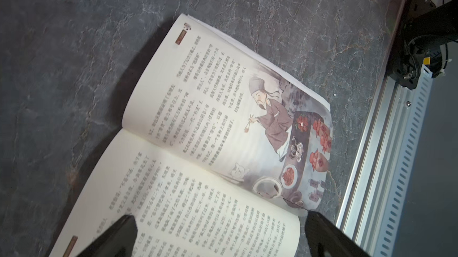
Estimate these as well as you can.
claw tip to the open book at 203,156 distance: 11.9 cm
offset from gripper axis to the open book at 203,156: 2.1 cm to the left, then 4.3 cm down
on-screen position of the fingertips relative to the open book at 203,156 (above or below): below
